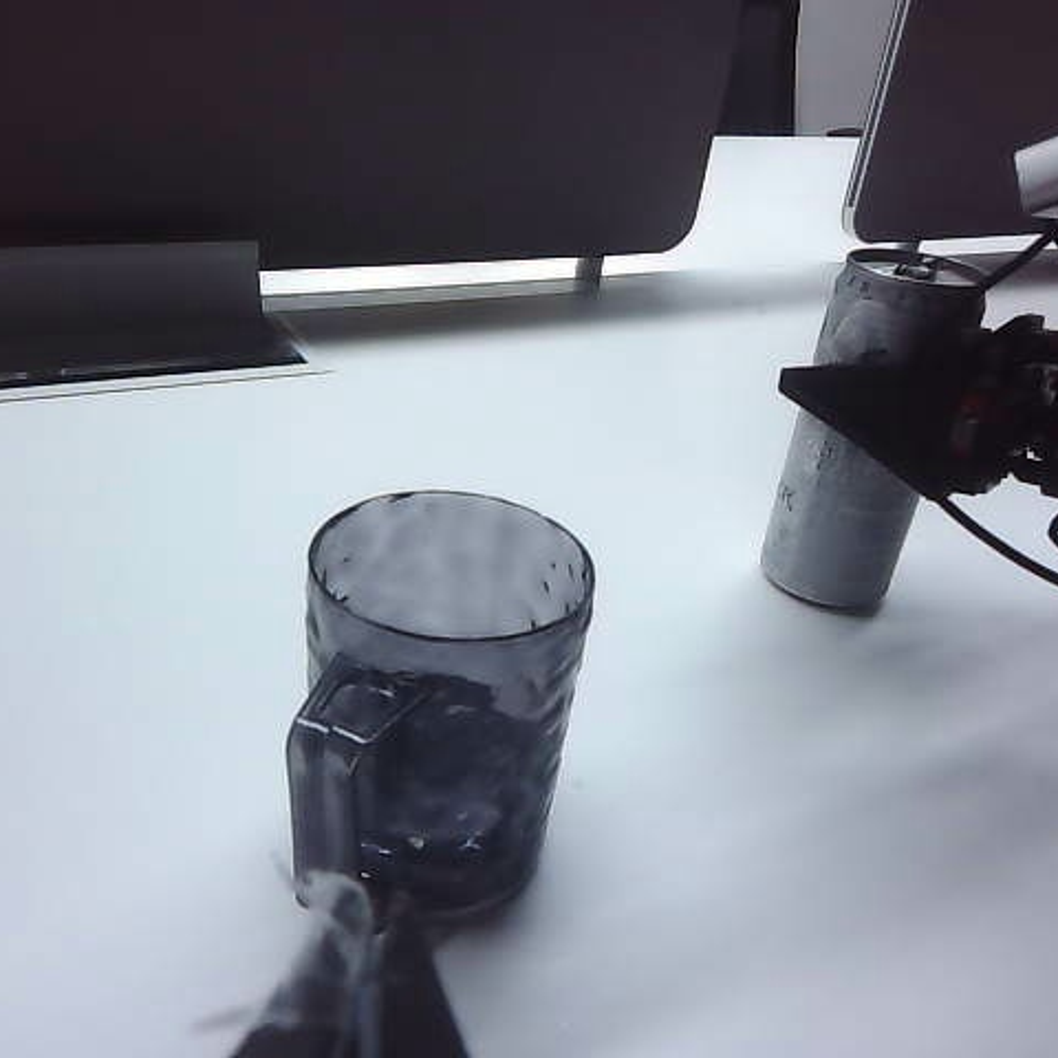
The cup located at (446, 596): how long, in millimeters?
about 111 millimeters
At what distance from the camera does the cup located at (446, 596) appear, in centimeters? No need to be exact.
about 31 centimeters
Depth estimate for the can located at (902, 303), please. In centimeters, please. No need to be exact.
about 37 centimeters
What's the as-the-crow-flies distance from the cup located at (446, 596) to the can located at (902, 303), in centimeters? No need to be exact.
about 21 centimeters
